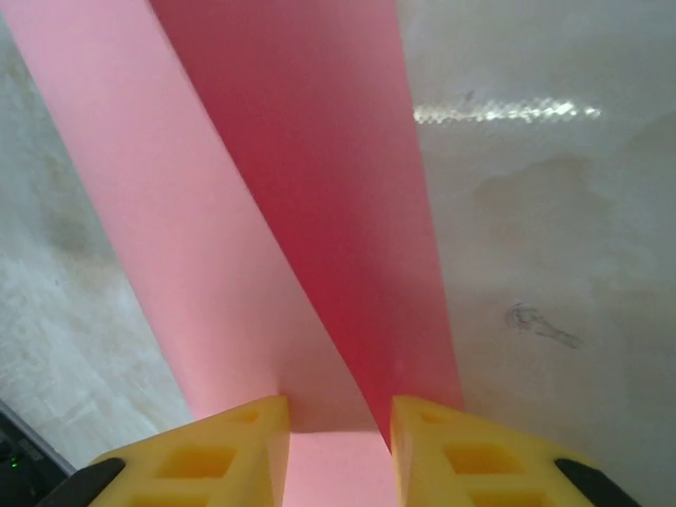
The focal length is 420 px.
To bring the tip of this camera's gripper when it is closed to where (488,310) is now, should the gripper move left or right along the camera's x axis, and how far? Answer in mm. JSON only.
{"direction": "right", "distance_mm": 29}

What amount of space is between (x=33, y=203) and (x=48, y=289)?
0.173 feet

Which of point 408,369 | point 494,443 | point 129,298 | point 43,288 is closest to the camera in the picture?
point 494,443

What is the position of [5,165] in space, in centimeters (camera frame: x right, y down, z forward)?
(-16.6, -4.6, 20.5)

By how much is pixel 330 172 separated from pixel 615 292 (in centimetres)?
5.8

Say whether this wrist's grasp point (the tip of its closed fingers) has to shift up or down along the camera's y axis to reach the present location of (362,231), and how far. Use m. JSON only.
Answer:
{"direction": "up", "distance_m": 0.041}

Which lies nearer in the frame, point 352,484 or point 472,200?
point 472,200

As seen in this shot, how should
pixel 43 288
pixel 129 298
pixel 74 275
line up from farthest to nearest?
pixel 43 288, pixel 74 275, pixel 129 298

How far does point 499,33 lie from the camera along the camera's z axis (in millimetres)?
65

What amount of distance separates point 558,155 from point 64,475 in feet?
1.47

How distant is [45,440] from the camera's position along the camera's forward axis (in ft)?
1.13

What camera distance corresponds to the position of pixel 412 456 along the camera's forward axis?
0.07 m

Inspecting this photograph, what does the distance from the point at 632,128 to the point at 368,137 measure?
0.04m

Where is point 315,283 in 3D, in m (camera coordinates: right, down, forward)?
(-0.006, 0.006, 0.103)

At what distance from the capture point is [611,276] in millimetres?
67

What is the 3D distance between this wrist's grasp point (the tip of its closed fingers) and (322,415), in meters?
0.02

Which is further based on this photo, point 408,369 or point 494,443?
point 408,369

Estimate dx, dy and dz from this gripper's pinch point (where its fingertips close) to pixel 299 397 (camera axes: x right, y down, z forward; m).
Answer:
(-0.011, 0.001, 0.016)

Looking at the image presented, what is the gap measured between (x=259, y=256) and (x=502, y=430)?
2.74 inches

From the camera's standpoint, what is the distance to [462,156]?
75 mm

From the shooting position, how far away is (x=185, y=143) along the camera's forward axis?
0.12m

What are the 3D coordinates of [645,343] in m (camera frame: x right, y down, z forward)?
(0.050, 0.014, 0.067)

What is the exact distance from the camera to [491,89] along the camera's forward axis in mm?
68

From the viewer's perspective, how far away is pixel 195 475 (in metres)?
0.07

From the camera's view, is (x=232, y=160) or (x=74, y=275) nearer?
(x=232, y=160)

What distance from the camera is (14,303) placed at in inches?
10.79

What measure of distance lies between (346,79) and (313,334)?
5.8 centimetres
